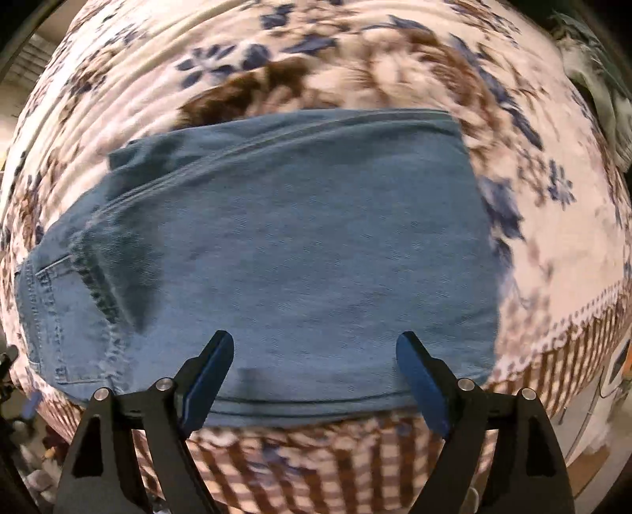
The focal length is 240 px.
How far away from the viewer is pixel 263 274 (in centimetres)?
13.9

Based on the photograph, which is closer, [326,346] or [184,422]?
[184,422]

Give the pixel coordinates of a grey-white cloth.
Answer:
(600, 91)

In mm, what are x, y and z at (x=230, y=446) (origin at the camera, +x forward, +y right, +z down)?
(143, -66, 139)

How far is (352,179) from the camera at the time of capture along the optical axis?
0.449 feet

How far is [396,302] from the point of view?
139 mm

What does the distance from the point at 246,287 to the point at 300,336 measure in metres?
0.043

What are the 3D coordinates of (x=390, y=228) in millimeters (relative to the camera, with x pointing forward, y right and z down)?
(139, 44, -23)

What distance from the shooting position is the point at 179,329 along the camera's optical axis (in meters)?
0.139

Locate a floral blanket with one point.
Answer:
(356, 67)

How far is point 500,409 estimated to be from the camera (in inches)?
1.97

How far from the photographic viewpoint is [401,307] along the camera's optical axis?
0.456 feet

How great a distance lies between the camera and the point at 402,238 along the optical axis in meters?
0.139

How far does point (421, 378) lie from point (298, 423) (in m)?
0.099

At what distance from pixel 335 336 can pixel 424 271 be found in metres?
0.067

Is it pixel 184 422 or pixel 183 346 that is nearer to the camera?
pixel 184 422

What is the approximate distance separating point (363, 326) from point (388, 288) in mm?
27

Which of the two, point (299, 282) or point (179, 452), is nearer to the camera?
point (179, 452)

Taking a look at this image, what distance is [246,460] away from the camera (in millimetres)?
143
